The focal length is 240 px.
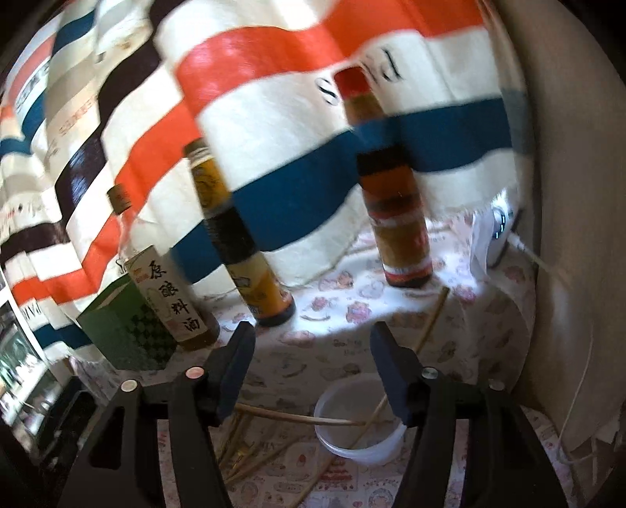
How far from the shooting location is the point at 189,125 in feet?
0.70

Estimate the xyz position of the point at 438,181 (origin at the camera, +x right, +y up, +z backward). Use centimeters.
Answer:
(12.3, 8.1, -20.3)

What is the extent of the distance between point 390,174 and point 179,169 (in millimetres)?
241

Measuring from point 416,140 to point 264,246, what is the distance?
177 mm

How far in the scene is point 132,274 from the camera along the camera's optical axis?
0.25m

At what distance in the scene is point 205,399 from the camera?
0.216 ft

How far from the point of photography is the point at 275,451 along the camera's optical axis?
0.27 meters

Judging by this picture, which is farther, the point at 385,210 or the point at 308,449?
the point at 308,449

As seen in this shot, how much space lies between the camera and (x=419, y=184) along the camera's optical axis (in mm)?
221

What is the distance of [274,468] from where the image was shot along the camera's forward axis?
0.789 ft

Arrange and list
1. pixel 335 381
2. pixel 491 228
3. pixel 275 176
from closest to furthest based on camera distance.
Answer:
1. pixel 275 176
2. pixel 491 228
3. pixel 335 381

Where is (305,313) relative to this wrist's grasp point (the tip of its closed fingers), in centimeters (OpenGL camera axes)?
(-1.1, -2.8, -17.4)

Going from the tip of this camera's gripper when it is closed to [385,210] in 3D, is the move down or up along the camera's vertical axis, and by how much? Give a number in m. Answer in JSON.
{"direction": "up", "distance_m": 0.092}

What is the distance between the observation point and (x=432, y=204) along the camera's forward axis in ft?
0.73

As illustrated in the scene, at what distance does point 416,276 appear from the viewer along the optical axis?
0.26 meters

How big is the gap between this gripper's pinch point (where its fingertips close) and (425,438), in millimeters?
88

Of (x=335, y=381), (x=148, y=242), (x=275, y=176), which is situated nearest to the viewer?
(x=275, y=176)

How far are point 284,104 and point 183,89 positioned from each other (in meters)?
0.10

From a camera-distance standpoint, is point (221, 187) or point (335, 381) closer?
point (221, 187)

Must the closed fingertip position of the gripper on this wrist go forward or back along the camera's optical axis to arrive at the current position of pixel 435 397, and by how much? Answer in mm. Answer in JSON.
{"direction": "back", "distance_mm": 68}

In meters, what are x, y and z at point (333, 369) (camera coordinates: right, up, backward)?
(0.025, -0.134, -0.282)

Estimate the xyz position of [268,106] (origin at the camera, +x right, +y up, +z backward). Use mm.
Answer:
(-36, 128, -162)

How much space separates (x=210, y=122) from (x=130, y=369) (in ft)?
1.37

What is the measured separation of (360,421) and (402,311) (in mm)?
135

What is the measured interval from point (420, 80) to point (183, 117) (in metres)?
0.25

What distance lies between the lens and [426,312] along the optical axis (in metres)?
0.24

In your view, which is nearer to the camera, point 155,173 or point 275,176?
point 275,176
